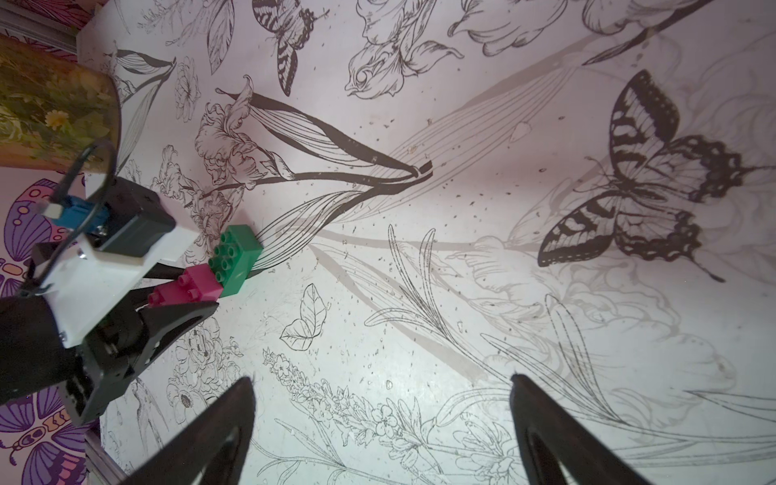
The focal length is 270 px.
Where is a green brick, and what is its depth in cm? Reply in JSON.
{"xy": [235, 255], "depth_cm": 24.7}
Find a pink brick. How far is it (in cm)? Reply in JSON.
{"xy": [195, 287], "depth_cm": 24.7}
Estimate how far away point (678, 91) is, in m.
0.117
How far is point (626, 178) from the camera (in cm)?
12.6
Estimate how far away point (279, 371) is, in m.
0.253
